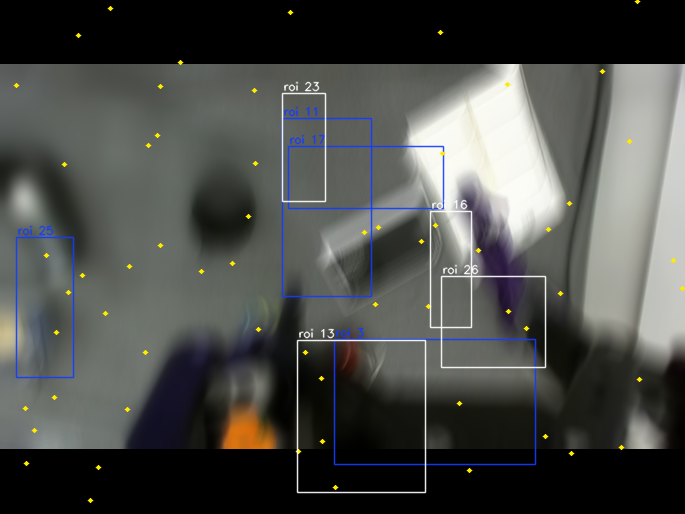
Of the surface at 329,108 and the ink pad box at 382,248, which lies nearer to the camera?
surface at 329,108

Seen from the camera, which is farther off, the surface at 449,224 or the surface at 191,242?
surface at 449,224

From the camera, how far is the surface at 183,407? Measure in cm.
8.6

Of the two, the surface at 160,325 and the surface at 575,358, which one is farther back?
surface at 160,325

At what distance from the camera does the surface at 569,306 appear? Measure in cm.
86.5

